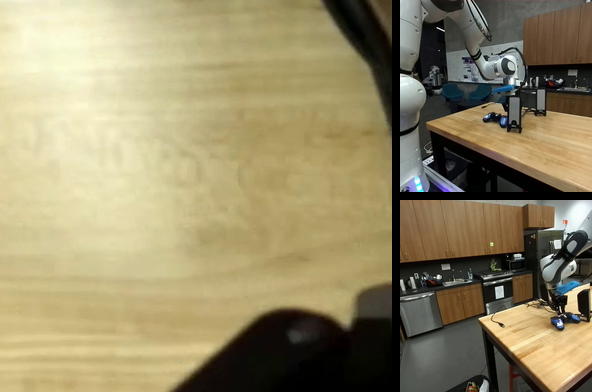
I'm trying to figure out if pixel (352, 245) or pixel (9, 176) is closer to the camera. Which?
Pixel (352, 245).
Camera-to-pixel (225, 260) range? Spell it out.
Twenty centimetres.
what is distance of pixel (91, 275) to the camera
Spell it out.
Twenty-two centimetres.
